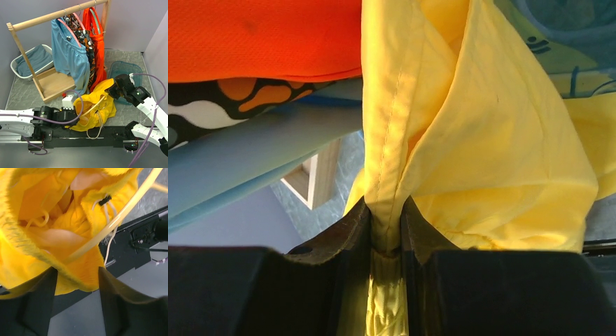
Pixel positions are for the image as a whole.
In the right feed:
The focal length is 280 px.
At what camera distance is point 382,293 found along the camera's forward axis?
0.397 ft

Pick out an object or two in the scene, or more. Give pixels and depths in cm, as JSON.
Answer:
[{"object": "shorts", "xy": [448, 105], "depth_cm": 13.4}]

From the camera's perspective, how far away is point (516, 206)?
0.675ft

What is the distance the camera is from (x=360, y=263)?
0.085 metres

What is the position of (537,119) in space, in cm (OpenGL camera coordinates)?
(9.5, 3.2, -18.6)

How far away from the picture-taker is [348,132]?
0.323 metres

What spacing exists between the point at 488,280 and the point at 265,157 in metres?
0.231

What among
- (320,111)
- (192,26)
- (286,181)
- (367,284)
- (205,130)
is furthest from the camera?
(286,181)

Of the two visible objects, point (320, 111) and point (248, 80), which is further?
point (320, 111)

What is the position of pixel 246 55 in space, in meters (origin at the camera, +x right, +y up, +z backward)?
(-0.089, 0.065, -0.160)

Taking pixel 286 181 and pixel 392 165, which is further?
pixel 286 181

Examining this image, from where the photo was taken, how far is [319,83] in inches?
9.59

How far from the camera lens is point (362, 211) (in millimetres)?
113

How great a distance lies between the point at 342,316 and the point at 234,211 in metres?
0.804

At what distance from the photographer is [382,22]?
0.360 feet

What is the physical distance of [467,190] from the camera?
190 millimetres

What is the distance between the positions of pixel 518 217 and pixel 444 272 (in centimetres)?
21.4

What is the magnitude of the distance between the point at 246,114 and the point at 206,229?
0.645m
